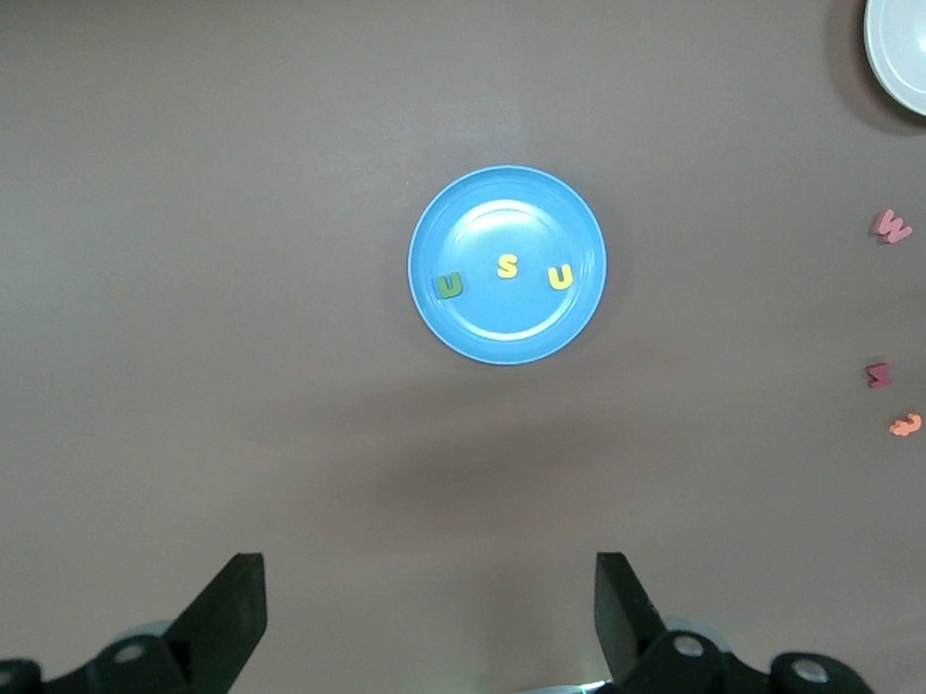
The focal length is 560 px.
forward TCP travel left to the blue plate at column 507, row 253 (inches) = 16.7
side offset from the jaws to the blue plate (inches; positive means left) = -2.0
wrist image vertical delta from the gripper's centerline to the blue plate (inches; positive means down) = -5.0
